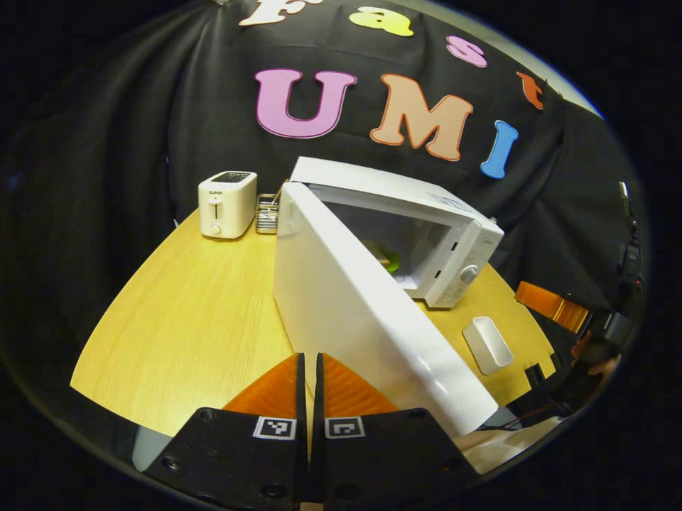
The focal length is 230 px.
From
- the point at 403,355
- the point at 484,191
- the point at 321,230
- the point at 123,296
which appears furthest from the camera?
the point at 484,191

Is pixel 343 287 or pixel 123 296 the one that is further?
pixel 123 296

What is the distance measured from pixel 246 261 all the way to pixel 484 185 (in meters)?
0.896

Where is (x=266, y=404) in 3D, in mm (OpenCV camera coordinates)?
(-31, 77, 78)

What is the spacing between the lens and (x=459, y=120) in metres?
0.576

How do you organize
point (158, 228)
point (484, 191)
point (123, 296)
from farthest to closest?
point (484, 191), point (158, 228), point (123, 296)

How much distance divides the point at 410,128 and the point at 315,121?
1.007 feet

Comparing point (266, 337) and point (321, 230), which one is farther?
point (266, 337)

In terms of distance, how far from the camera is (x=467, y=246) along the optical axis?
0.385m

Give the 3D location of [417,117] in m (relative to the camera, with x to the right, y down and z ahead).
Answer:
(0.266, -0.505, 0.580)

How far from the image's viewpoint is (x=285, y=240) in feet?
0.953

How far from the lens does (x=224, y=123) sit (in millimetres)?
557

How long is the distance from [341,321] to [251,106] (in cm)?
77.5

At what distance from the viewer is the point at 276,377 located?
10.3 centimetres

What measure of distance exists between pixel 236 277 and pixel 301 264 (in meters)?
0.265

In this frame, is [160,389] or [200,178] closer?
[160,389]

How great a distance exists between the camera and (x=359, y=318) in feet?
0.463

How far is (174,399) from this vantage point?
181mm

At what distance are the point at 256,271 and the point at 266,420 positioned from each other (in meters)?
0.438

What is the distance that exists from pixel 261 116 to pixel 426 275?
0.718 meters

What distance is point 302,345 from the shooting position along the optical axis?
26.0 cm

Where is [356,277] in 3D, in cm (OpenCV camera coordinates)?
(1.1, 1.7, 14.8)

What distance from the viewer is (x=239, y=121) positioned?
569 millimetres
